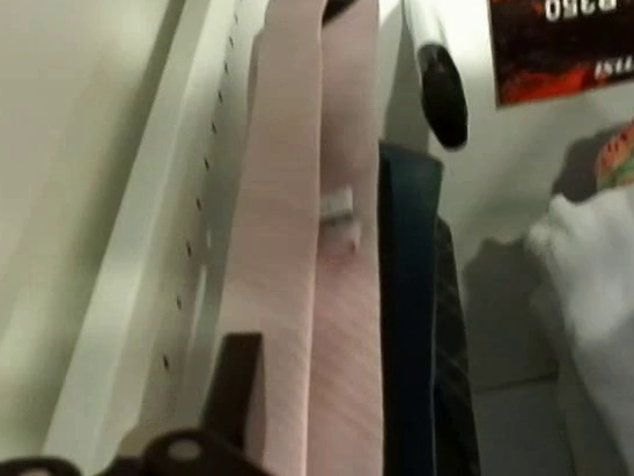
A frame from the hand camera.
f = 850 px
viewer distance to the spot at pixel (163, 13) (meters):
0.501
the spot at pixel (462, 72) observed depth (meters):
0.722
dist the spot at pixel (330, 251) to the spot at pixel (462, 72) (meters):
0.464
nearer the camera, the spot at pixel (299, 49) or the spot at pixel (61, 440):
spot at pixel (61, 440)
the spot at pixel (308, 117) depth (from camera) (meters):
0.349
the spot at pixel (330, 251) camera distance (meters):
0.298
